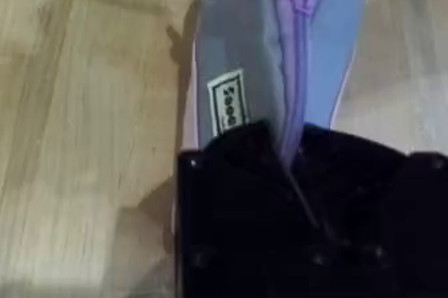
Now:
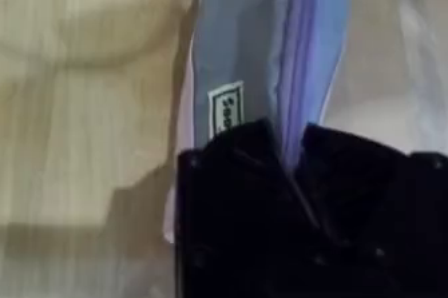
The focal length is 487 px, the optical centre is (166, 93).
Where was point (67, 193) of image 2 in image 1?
[62, 162]
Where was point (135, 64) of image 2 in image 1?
[139, 48]
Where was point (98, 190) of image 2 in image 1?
[93, 162]
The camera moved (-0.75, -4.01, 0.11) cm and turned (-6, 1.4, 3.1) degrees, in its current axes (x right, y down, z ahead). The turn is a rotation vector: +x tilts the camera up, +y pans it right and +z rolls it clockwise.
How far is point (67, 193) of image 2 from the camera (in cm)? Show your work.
Match in image 1: (62, 162)
Lens distortion: small
Corrected for the turn = (62, 162) rotated by (6, -1.4, -3.1) degrees = (53, 117)
Parallax in y = 117 − 193 = -76 px
Pixels from centre = 117 − 93 = 24 px
Depth = (focal length × move down − pixels from centre × move ahead) ÷ parallax = (487 × (-4.01) − 24 × 0.11) ÷ (-76) = (-1952.87 − 2.64) ÷ (-76) = -1955.51 ÷ (-76) = 25.7 cm
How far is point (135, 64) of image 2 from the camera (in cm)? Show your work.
Match in image 1: (139, 48)
Lens distortion: small
Corrected for the turn = (139, 48) rotated by (6, -1.4, -3.1) degrees = (123, -2)
Parallax in y = -2 − 64 = -66 px
Pixels from centre = -2 − 93 = -95 px
Depth = (focal length × move down − pixels from centre × move ahead) ÷ parallax = (487 × (-4.01) − (-95) × 0.11) ÷ (-66) = (-1952.87 − (-10.45)) ÷ (-66) = -1942.42 ÷ (-66) = 29.4 cm
